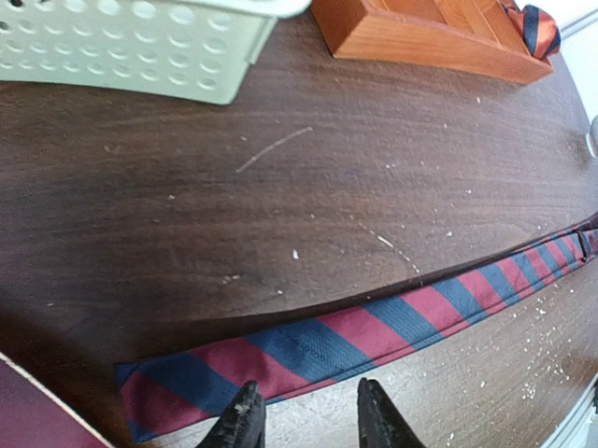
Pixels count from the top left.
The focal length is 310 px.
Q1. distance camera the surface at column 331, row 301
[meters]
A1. 0.172 meters

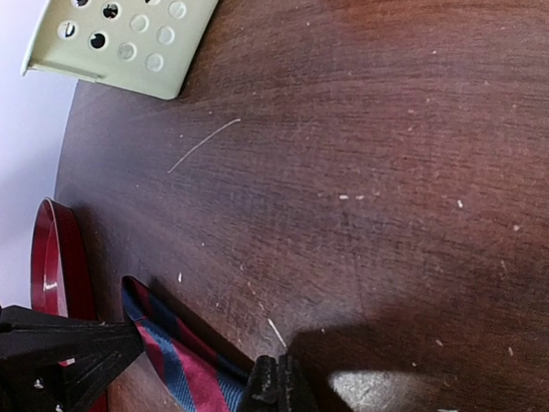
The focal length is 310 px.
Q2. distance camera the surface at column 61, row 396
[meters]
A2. 0.120 meters

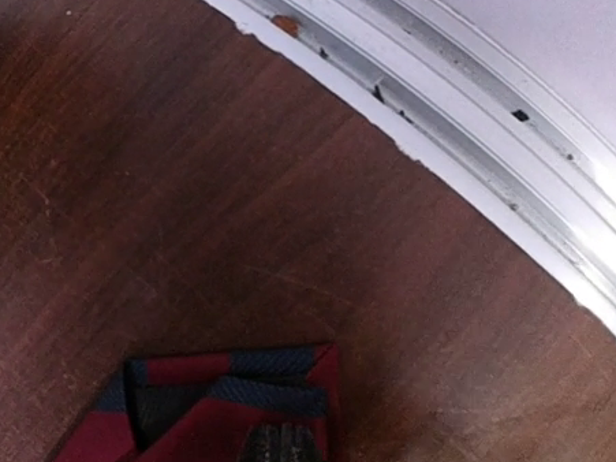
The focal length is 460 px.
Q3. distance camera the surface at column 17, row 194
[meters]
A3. 0.109 meters

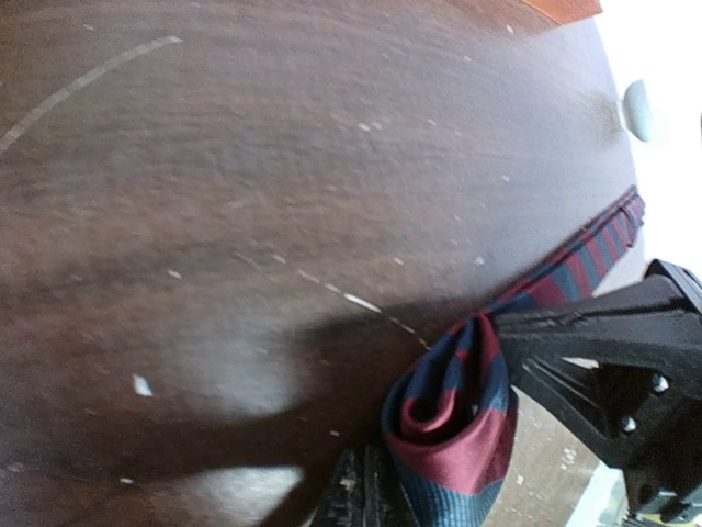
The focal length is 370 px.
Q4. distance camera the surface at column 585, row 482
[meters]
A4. 0.284 meters

